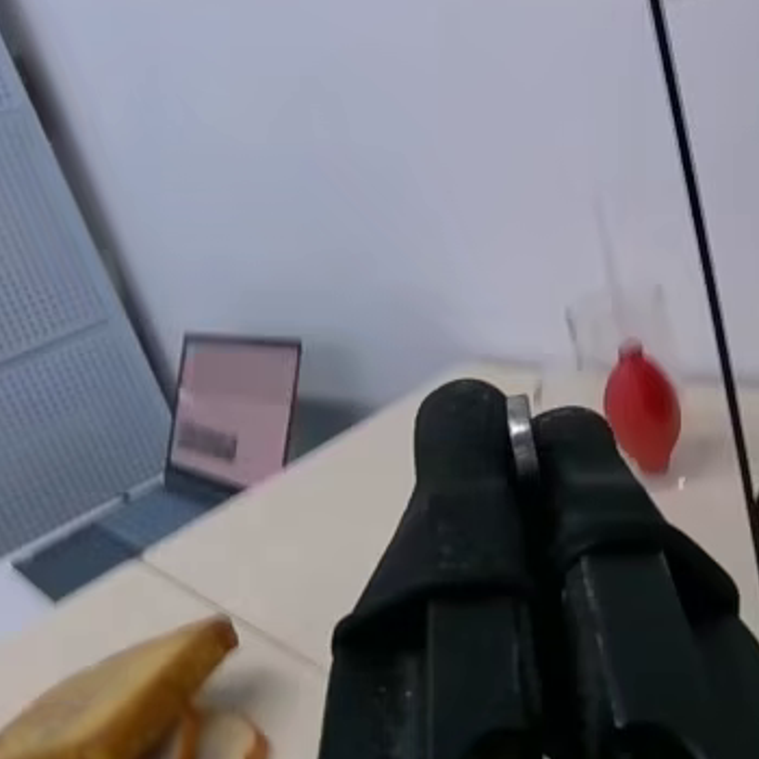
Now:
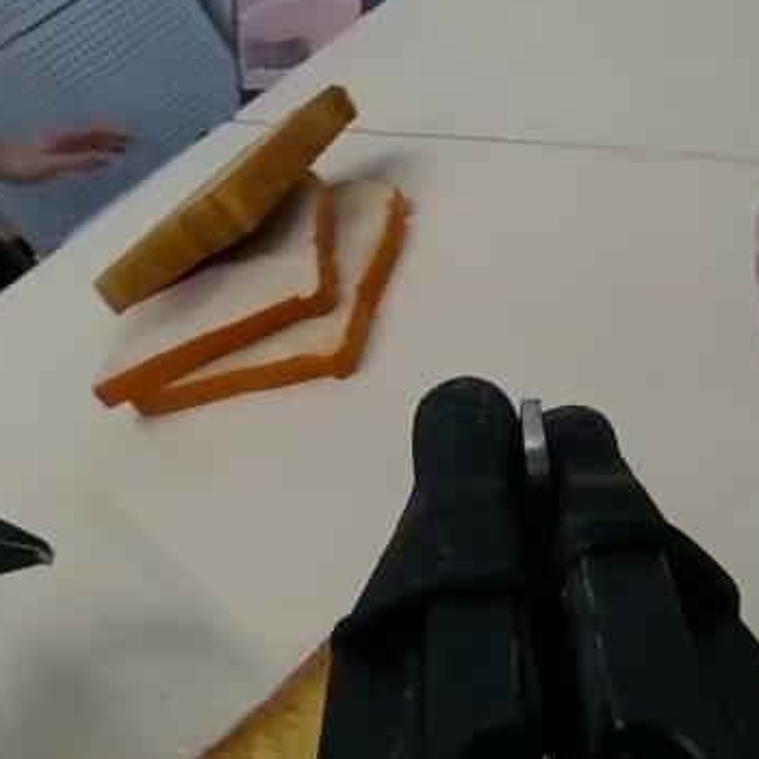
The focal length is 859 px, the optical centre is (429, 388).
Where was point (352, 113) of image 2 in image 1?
[234, 643]
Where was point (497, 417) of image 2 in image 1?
on the gripper
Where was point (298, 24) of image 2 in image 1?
[230, 423]
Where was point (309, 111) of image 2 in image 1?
[190, 650]
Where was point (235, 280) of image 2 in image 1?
out of view
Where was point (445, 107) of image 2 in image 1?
[323, 628]
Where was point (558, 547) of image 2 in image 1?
on the gripper
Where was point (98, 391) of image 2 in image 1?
out of view
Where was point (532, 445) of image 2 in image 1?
on the gripper
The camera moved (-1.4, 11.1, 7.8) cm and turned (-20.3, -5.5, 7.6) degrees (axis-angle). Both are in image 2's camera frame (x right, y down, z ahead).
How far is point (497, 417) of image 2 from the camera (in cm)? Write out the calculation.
Same point in image 1: it moves with the camera, so can't triangulate
Depth by eye ~ 9.2 cm
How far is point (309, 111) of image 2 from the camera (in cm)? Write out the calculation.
Same point in image 1: (190, 650)
Lens distortion: small
Corrected for the turn = (190, 650) rotated by (20.3, 5.5, -7.6) degrees = (301, 358)
Shift in y = 358 - 111 = 247 px
Pixels from centre = 358 - 388 = -30 px
Depth = (focal length * move down - pixels from centre * move ahead) / shift = (859 * 11.1 - (-30) * 7.8) / 247 = (9534.9 - (-234)) / 247 = 9768.9 / 247 = 39.6 cm
